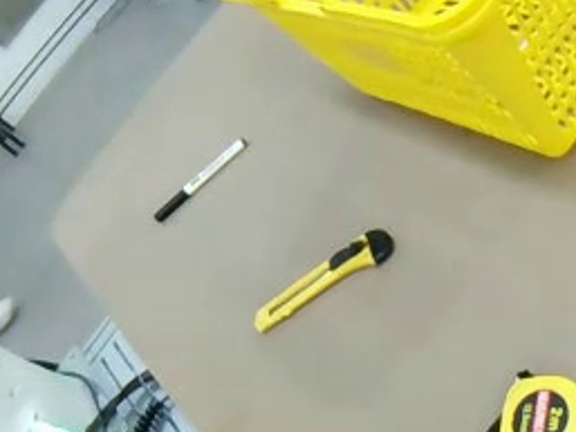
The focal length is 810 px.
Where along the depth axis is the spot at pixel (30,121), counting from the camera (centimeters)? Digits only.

444

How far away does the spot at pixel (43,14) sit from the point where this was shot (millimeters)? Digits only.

4413

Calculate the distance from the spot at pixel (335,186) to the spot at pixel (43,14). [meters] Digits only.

4.08

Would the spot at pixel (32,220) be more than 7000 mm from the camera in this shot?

nope

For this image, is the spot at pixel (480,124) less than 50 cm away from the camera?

nope

